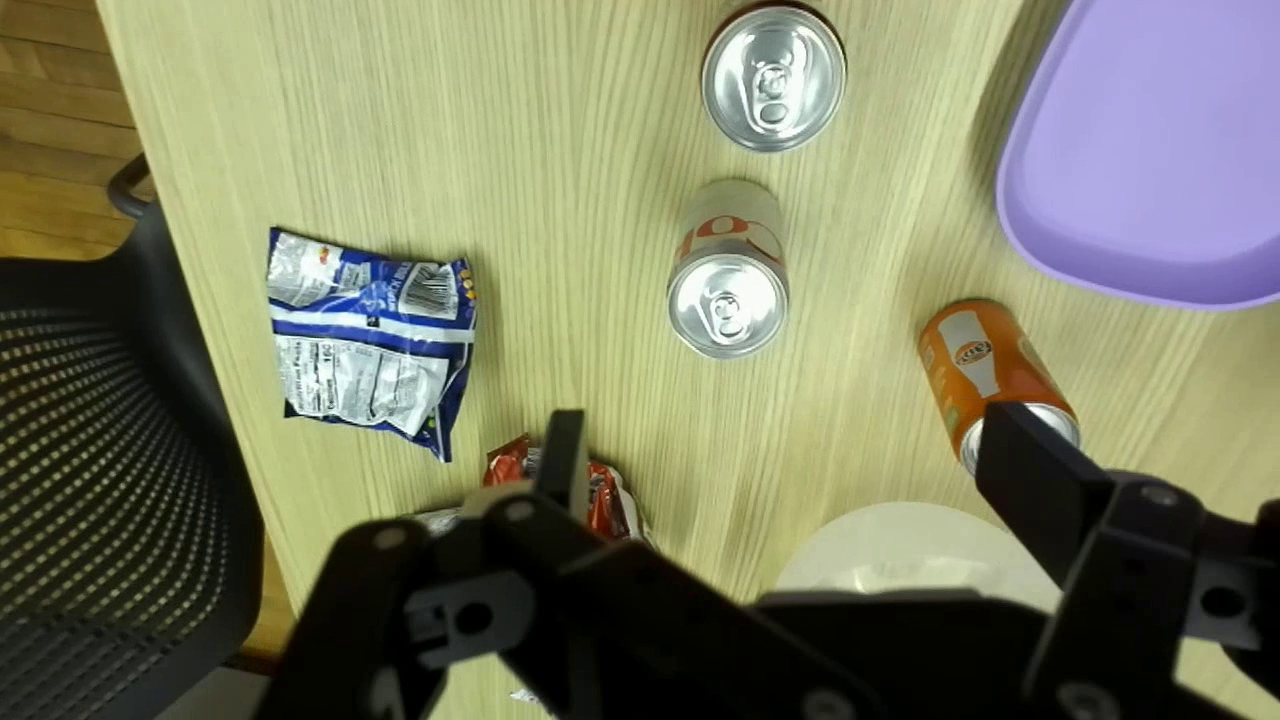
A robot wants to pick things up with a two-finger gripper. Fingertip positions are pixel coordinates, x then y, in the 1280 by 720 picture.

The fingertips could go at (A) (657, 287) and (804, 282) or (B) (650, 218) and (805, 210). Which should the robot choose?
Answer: A

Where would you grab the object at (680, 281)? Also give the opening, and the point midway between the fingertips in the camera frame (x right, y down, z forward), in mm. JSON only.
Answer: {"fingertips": [[650, 273], [808, 283]], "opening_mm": 76, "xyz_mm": [39, -35, 352]}

